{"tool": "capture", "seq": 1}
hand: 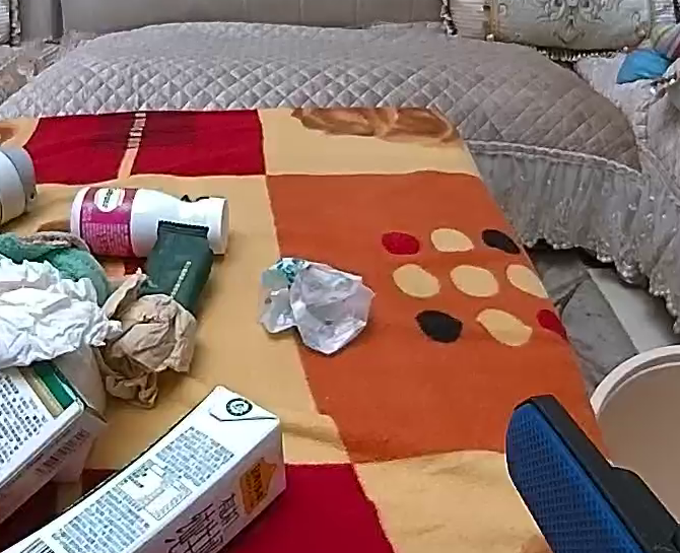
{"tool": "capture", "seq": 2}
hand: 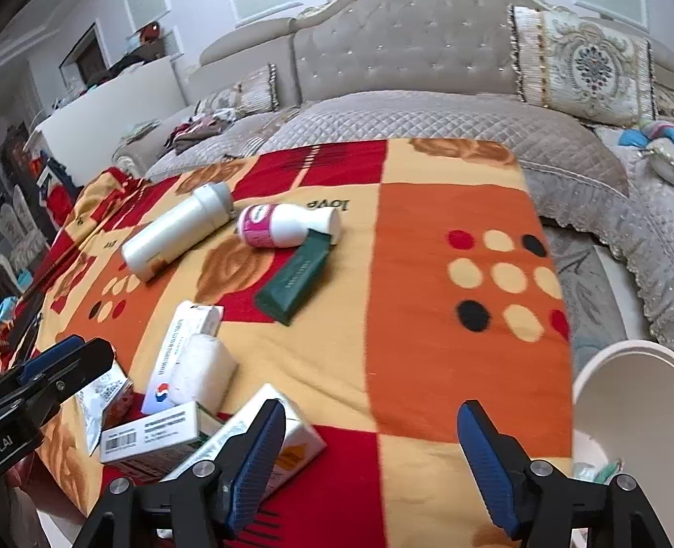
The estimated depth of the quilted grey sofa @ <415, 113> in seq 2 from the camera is 98.6 cm.
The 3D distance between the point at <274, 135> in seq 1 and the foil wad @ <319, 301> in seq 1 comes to 31.7 cm.
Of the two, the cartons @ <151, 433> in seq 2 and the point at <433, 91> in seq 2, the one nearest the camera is the cartons @ <151, 433> in seq 2.
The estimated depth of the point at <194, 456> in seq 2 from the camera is 14.3 cm.
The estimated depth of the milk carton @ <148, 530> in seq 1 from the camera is 19.7 cm.
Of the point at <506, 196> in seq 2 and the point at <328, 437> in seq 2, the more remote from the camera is the point at <506, 196> in seq 2.
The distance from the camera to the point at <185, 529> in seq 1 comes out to 21.1 cm.
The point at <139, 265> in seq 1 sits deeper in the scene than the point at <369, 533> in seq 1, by 16.8 cm.
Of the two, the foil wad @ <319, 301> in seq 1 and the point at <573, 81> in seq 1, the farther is the point at <573, 81> in seq 1.
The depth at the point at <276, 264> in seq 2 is 33.2 cm.
